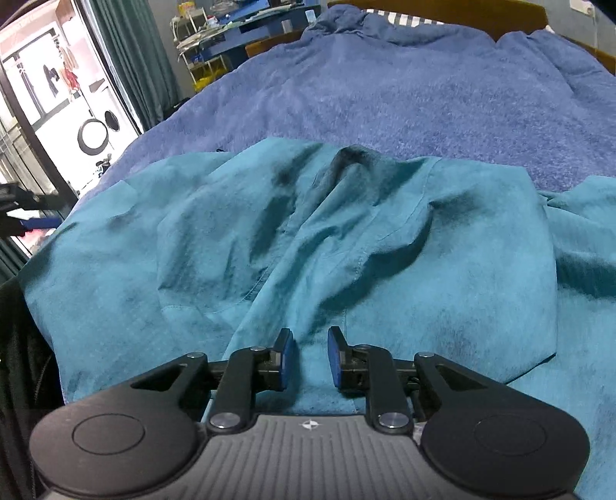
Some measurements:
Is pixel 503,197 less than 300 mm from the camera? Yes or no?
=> Yes.
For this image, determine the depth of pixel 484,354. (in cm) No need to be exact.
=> About 12 cm.
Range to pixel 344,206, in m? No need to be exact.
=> About 0.19 m.
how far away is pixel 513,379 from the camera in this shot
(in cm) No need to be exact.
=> About 11 cm.
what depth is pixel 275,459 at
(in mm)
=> About 52 mm.
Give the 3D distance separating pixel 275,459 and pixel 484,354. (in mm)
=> About 119 mm.
